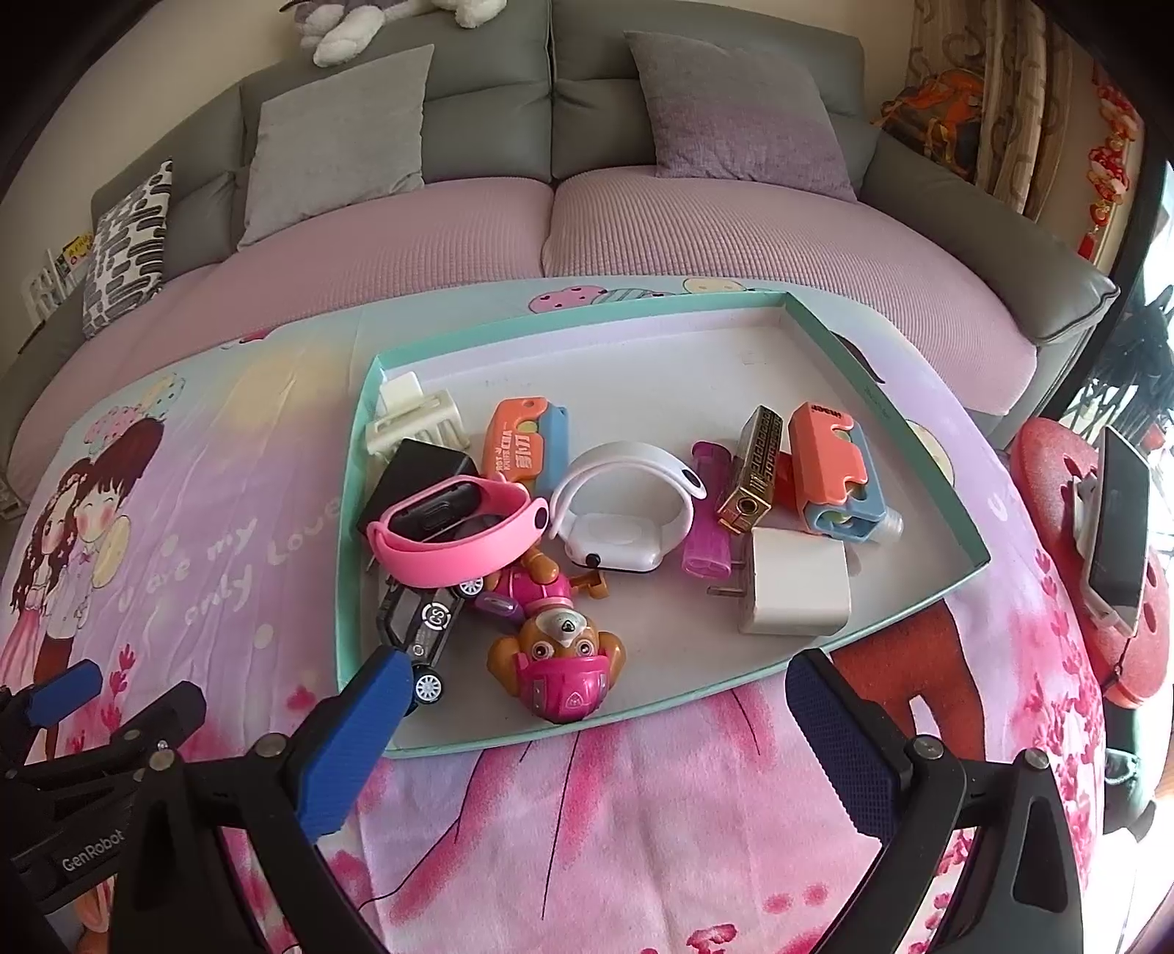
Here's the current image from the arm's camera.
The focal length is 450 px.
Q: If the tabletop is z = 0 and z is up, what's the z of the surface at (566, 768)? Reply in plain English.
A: Its height is 0 millimetres.
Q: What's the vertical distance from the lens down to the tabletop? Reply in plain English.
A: The camera is at 178 millimetres.
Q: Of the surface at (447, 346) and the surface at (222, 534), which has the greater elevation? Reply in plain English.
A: The surface at (447, 346) is higher.
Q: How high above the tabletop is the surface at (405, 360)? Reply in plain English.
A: Its height is 19 millimetres.
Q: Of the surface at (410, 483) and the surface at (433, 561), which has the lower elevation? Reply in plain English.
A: The surface at (410, 483) is lower.
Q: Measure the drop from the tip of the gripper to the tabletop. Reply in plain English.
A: The tips are 49 millimetres up.
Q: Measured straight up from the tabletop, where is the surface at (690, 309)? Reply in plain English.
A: It's 17 millimetres up.
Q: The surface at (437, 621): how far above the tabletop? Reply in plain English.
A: Its height is 28 millimetres.
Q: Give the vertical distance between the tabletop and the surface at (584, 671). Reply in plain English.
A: Its height is 35 millimetres.
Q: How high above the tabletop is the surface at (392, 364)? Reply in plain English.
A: Its height is 19 millimetres.
